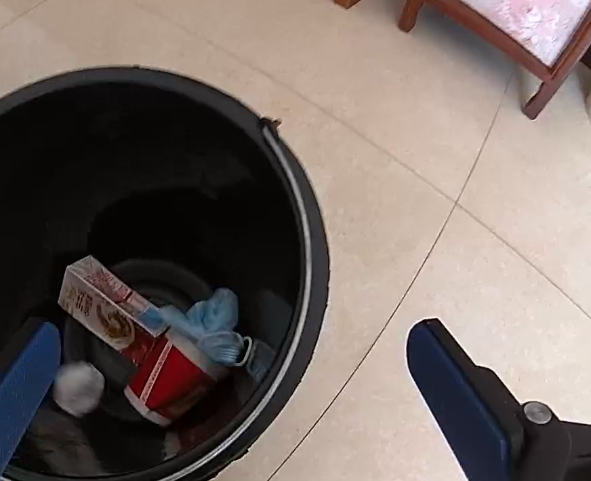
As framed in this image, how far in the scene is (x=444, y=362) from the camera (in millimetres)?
93

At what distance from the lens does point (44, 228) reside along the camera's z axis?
28.9 cm

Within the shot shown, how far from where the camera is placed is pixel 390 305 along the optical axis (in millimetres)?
457

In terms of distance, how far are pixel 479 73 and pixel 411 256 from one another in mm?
411

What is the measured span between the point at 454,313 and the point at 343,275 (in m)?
0.145

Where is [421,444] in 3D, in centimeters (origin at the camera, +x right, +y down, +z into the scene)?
(14.2, 22.0, 39.9)

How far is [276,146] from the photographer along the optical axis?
8.33 inches

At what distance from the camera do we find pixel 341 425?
0.395 m

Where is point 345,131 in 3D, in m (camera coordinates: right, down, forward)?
(0.069, -0.145, 0.547)

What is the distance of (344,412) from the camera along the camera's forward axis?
40.1 cm

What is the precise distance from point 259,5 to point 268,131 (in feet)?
1.798

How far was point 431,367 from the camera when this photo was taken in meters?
0.099

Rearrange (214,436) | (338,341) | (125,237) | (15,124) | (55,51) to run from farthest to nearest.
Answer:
(55,51) > (338,341) > (125,237) > (15,124) > (214,436)

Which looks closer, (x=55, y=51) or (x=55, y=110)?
(x=55, y=110)

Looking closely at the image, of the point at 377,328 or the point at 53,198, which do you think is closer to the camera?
the point at 53,198

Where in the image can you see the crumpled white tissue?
[79,388]

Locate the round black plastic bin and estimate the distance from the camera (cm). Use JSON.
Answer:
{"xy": [313, 222], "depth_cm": 20.0}

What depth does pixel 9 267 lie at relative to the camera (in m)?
0.264

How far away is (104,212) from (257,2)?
20.16 inches
